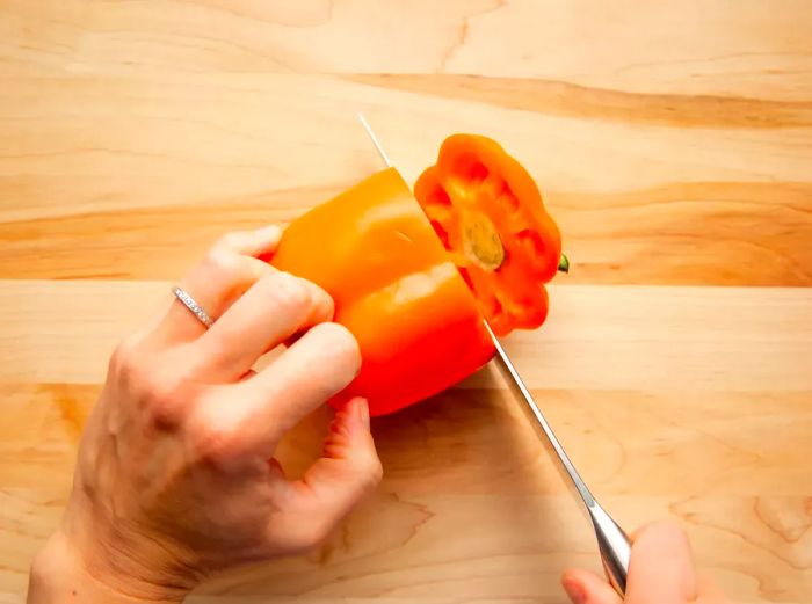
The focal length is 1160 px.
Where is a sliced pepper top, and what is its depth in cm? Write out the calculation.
Location: (493, 230)
Opposite edges: (451, 137), (535, 327)
Apparent size = √((535 − 451)² + (327 − 137)²) = 208 px
Real size ≈ 7.5 cm
Depth = focal length × real size / apparent size = 1160 × 7.5 / 208 = 41.8 cm
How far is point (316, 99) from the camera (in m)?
0.479
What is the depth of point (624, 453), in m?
0.462
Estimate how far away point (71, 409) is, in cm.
46.1
